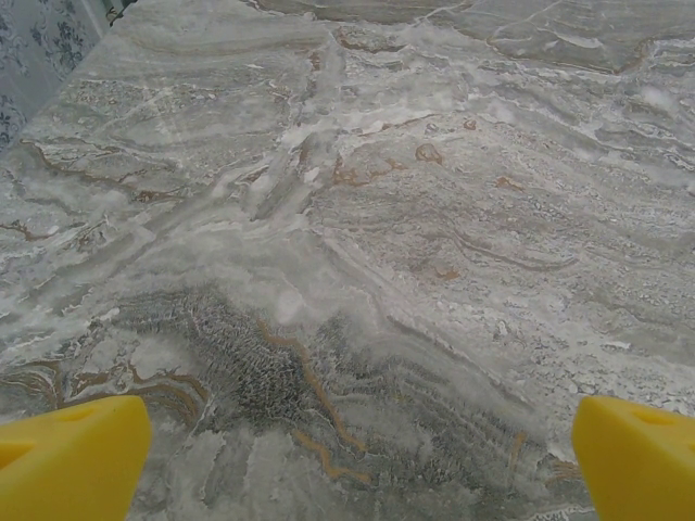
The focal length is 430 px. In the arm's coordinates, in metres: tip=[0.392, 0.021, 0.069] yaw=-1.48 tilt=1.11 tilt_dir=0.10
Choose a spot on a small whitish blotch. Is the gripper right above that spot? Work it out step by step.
Small whitish blotch: pixel (426, 152)
Where the gripper would land: (364, 475)
Gap right in the image ~ 0.035 m
Gap up in the image ~ 0.152 m
Image right, in the arm's axes = (cos(yaw), sin(yaw)) = (cos(-1.48), sin(-1.48)) = (0.091, -0.996)
Image up, in the arm's axes = (-sin(yaw), cos(yaw)) = (0.996, 0.091)
Move = gap right * image right + gap up * image up = 0.035 * (0.091, -0.996) + 0.152 * (0.996, 0.091) = (0.155, -0.021) m
Goal = tip + move = (0.392, 0.021) + (0.155, -0.021) = (0.547, 0.000) m
Distance to move = sqrt(0.155**2 + (-0.021)**2) = 0.156 m
Lined up (within 0.02 m)? 0.156 >= 0.02, so no
